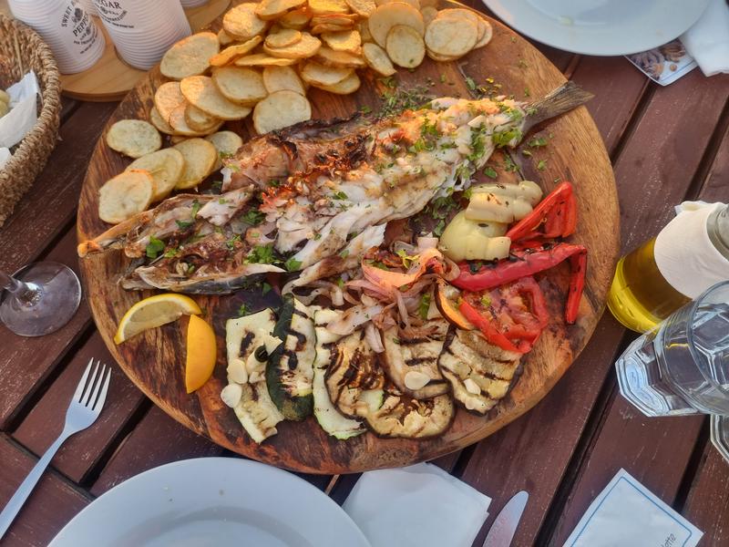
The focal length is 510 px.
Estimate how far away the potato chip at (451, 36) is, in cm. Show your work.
Edges: (424, 36), (478, 36)
Physical span: about 5.7 cm
Apparent span = 478 - 424 = 54 px
Depth = focal length * physical span / apparent span = 510 * 5.7 / 54 = 53.8 cm
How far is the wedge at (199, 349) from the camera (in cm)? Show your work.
Edges: (198, 315), (195, 391)
Physical span: about 6.2 cm
Apparent span = sqrt((198 - 195)^2 + (391 - 315)^2) = 76 px
Depth = focal length * physical span / apparent span = 510 * 6.2 / 76 = 41.6 cm
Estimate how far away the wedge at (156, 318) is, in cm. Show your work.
Edges: (114, 337), (199, 306)
Physical span: about 7.6 cm
Apparent span = sqrt((199 - 114)^2 + (337 - 306)^2) = 90 px
Depth = focal length * physical span / apparent span = 510 * 7.6 / 90 = 43.1 cm
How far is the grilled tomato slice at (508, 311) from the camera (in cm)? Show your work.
Edges: (458, 309), (547, 309)
Physical span: about 7.5 cm
Apparent span = 547 - 458 = 89 px
Depth = focal length * physical span / apparent span = 510 * 7.5 / 89 = 43.0 cm
